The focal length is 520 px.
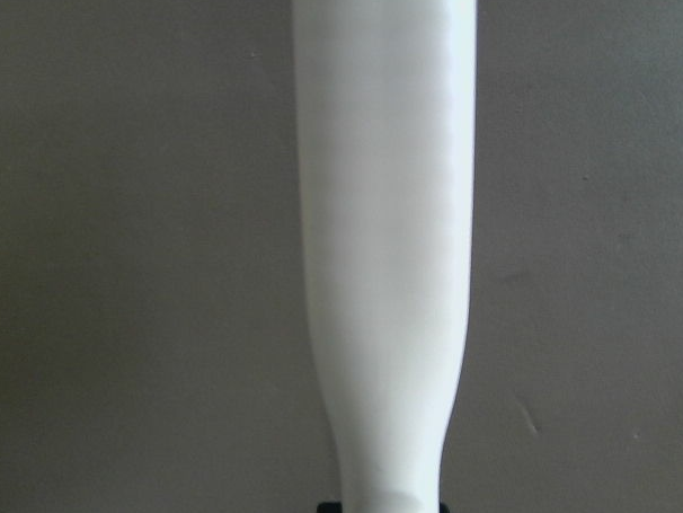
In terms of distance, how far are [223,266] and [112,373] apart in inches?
3.37

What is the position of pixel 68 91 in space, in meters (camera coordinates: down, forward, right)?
(-0.082, 0.256, -0.136)

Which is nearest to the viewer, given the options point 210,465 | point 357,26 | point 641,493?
point 357,26

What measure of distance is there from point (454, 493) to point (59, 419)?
0.211m

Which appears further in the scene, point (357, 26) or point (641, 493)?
point (641, 493)

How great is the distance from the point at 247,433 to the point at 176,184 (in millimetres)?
130

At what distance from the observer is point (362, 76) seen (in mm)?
104

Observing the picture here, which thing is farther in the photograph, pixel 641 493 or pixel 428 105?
pixel 641 493

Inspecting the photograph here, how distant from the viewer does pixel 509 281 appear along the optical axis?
23.7 cm

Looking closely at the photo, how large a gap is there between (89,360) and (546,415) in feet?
0.755

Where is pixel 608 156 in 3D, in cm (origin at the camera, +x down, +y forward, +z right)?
(-4.3, 22.5, 11.4)

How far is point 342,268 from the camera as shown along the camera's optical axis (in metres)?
0.107

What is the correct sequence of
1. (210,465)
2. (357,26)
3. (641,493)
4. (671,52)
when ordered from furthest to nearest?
(210,465) → (641,493) → (671,52) → (357,26)

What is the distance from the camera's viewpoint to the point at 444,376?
0.111 meters

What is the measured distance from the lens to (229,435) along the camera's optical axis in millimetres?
267

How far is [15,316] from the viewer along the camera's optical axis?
277 mm

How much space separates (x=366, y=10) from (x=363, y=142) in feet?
0.085

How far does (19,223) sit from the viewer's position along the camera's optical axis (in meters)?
0.269

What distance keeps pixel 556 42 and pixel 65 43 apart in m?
0.229

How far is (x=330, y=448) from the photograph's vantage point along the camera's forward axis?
261 mm

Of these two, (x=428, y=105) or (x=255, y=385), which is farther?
(x=255, y=385)

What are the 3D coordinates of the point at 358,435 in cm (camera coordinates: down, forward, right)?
(3.8, 11.0, 0.4)

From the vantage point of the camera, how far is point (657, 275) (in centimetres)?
22.8
